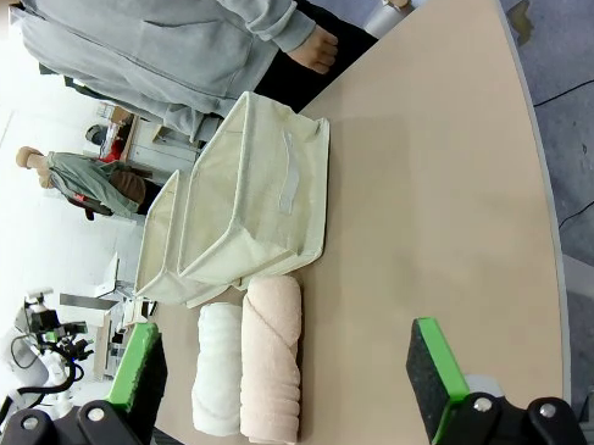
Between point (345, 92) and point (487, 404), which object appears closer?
point (487, 404)

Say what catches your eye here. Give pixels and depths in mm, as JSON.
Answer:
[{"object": "pale pink towel", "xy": [272, 361], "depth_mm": 524}, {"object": "white towel", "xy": [218, 368], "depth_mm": 646}]

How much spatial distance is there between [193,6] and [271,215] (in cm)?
39.0

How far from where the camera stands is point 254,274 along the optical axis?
665 mm

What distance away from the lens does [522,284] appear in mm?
313

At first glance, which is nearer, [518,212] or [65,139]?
[518,212]

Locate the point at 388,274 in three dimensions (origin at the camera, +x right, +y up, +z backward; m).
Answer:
(0.096, -0.055, -0.456)

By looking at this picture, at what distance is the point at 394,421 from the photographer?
0.392 metres

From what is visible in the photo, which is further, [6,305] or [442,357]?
[6,305]

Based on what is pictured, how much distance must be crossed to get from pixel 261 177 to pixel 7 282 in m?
5.017

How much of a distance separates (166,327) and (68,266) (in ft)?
14.274

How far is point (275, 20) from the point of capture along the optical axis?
2.009 ft

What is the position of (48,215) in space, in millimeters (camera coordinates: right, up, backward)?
(-3112, 85, -4934)

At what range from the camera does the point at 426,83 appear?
0.467 meters

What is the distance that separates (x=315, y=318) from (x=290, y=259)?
0.085 m

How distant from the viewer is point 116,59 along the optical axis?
0.701 metres

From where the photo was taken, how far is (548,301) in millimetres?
289

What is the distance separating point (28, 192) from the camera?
16.072ft
